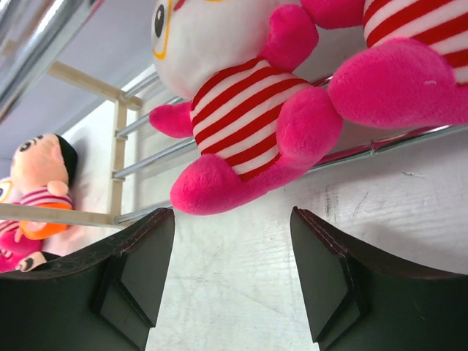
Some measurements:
What's the forward offset of the shelved pink doll @ [262, 126] from the fingertips along the tool axis? Answer in meters.
0.044
am I lined up on the shelved pink doll @ [262, 126] to within 0.01 m
Yes or no?
No.
